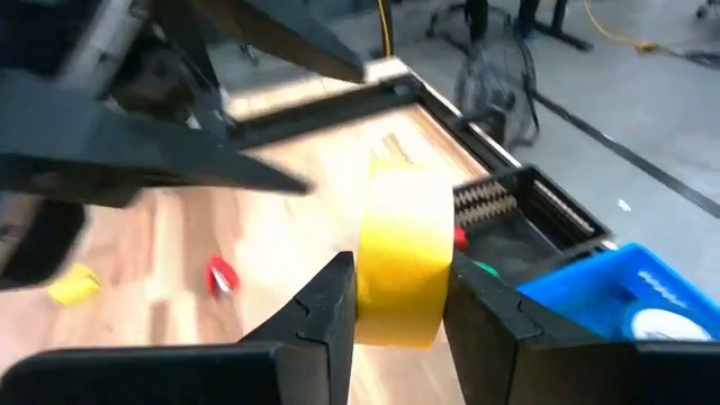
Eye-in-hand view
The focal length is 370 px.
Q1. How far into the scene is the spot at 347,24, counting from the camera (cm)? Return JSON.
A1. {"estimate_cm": 328}

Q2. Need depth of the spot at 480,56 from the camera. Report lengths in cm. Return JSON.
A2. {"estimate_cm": 163}

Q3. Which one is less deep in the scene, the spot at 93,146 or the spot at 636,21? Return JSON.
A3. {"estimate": "spot at 93,146"}

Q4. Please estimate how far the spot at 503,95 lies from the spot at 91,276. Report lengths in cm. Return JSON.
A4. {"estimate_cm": 169}

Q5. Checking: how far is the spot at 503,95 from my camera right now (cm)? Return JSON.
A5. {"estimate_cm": 167}

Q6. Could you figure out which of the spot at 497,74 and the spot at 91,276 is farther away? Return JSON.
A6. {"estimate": "spot at 497,74"}

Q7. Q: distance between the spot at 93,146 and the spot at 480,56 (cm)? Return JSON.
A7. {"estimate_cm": 177}

